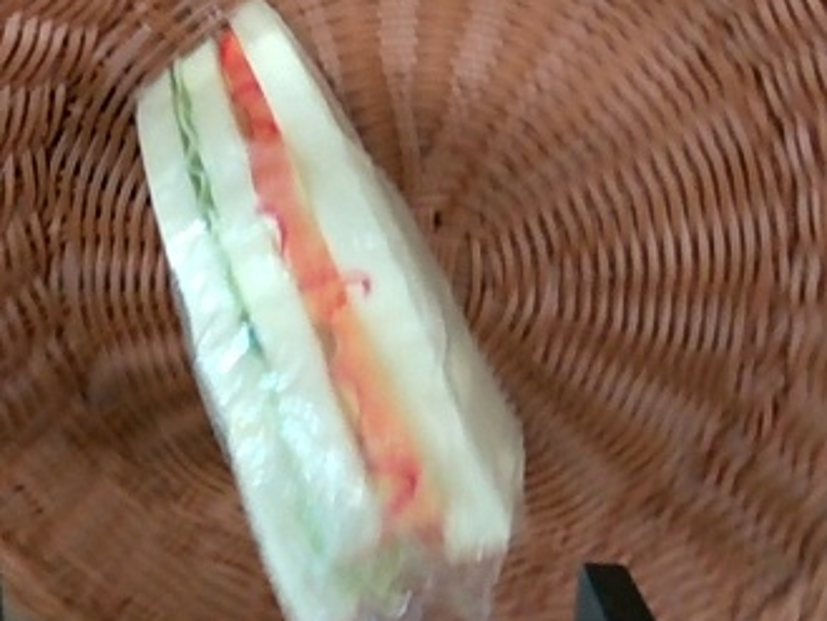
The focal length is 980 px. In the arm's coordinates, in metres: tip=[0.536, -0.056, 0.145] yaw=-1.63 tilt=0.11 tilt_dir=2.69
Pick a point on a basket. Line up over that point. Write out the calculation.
Basket: pixel (690, 152)
Where the gripper would land: (313, 486)
Error right in the image ≈ 0.099 m
Error up in the image ≈ 0.051 m
Image right, in the arm's axes = (cos(yaw), sin(yaw)) = (cos(-1.63), sin(-1.63)) = (-0.059, -0.998)
Image up, in the arm's axes = (-sin(yaw), cos(yaw)) = (0.998, -0.059)
Move = error right × image right + error up × image up = 0.099 × (-0.059, -0.998) + 0.051 × (0.998, -0.059) = (0.045, -0.102) m
Target = tip + move = (0.536, -0.056) + (0.045, -0.102) = (0.581, -0.158) m
Length of the move = √(0.045² + (-0.102)²) = 0.111 m
Lined up before the move (within 0.02 m)? 0.111 ≥ 0.02, so no
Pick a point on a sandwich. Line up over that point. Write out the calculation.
Sandwich: pixel (315, 378)
Where the gripper would land: (313, 486)
Error right in the image ≈ 0.000 m
Error up in the image ≈ 0.017 m
Image right, in the arm's axes = (cos(yaw), sin(yaw)) = (cos(-1.63), sin(-1.63)) = (-0.059, -0.998)
Image up, in the arm's axes = (-sin(yaw), cos(yaw)) = (0.998, -0.059)
Move = error right × image right + error up × image up = 0.000 × (-0.059, -0.998) + 0.017 × (0.998, -0.059) = (0.017, -0.001) m
Target = tip + move = (0.536, -0.056) + (0.017, -0.001) = (0.553, -0.057) m
Length of the move = √(0.017² + (-0.001)²) = 0.017 m
Lined up before the move (within 0.02 m)? 0.017 < 0.02, so yes
